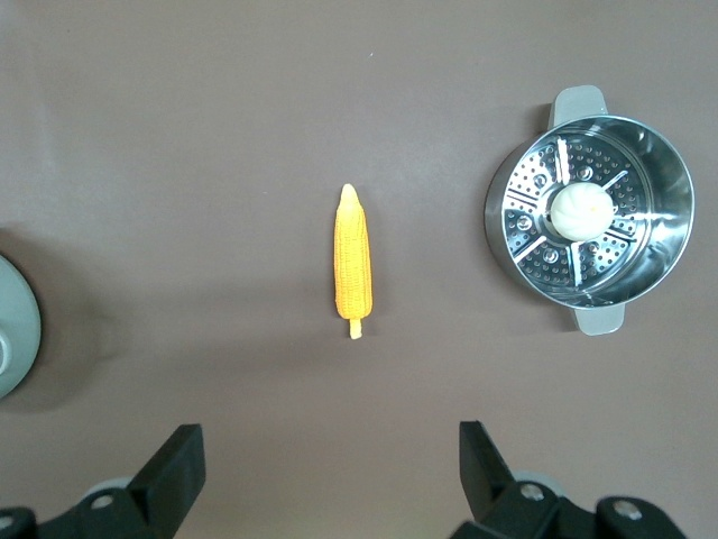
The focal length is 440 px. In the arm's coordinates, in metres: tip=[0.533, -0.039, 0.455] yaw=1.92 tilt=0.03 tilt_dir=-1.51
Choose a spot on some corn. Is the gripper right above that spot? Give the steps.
Corn: pixel (352, 266)
Where the gripper would land: (358, 282)
Gap right in the image ≈ -0.007 m
Gap up in the image ≈ 0.021 m
Image right, in the arm's axes = (cos(yaw), sin(yaw)) = (cos(1.92), sin(1.92)) = (-0.342, 0.940)
Image up, in the arm's axes = (-sin(yaw), cos(yaw)) = (-0.940, -0.342)
Move = gap right × image right + gap up × image up = -0.007 × (-0.342, 0.940) + 0.021 × (-0.940, -0.342) = (-0.017, -0.014) m
New position = tip + move = (0.533, -0.039) + (-0.017, -0.014) = (0.516, -0.053) m
Length of the move = √((-0.017)² + (-0.014)²) = 0.022 m
Lined up (within 0.02 m)? 0.022 ≥ 0.02, so no
